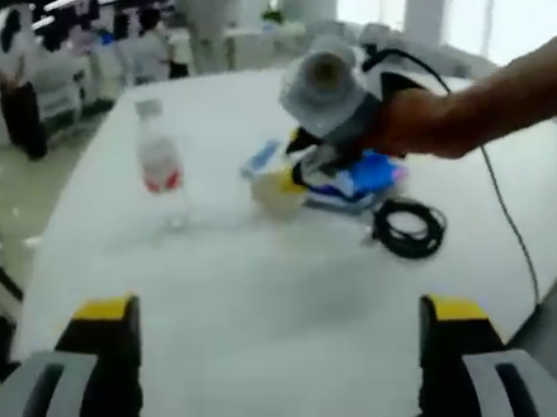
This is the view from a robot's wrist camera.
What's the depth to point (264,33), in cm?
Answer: Approximately 266 centimetres.
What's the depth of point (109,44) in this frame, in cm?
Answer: About 238 centimetres.
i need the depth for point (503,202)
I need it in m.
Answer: Roughly 0.39 metres from the viewpoint.
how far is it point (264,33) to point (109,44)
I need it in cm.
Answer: Around 196 centimetres.
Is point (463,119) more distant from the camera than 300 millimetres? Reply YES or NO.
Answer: NO
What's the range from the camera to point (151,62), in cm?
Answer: Looks like 206 centimetres.
